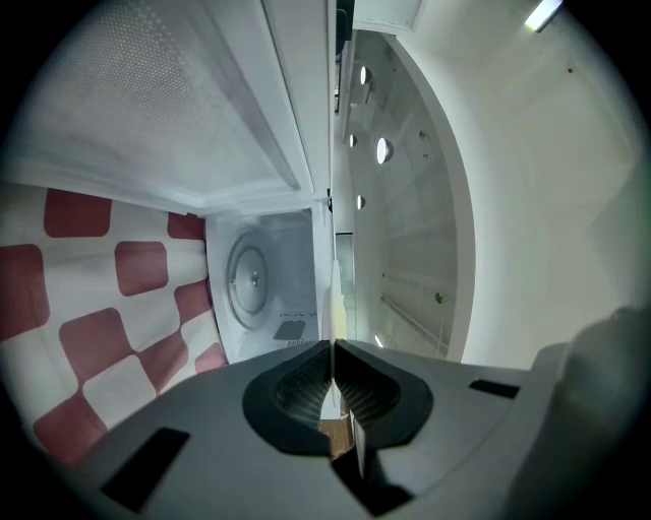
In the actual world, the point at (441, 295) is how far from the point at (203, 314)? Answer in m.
3.436 m
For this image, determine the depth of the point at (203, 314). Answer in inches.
9.6 in
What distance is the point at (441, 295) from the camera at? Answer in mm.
2571 mm
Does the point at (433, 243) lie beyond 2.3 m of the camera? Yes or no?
yes
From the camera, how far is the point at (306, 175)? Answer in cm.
14.4 cm
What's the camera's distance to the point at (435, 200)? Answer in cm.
265.6 cm
